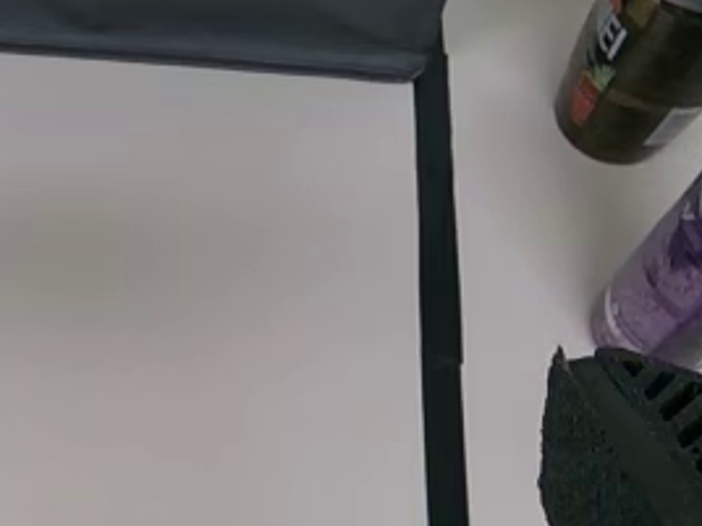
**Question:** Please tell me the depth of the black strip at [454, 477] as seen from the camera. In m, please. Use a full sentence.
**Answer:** In camera coordinates, the black strip at [454, 477] has a depth of 0.454 meters.

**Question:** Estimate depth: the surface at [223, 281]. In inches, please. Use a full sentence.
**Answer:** The camera sees the surface at [223, 281] at a depth of 19.0 inches.

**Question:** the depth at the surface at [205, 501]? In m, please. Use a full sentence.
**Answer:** The surface at [205, 501] appears at a camera distance of 0.432 meters.

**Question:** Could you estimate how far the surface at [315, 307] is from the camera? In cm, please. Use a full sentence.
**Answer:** Seen from the camera, the surface at [315, 307] lies at a depth of 48.3 centimeters.

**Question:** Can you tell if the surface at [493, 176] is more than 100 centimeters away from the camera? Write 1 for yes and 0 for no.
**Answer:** 0

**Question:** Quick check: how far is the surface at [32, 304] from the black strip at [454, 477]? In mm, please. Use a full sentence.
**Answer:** Measured in 3D, the distance from the surface at [32, 304] to the black strip at [454, 477] is 206 millimeters.

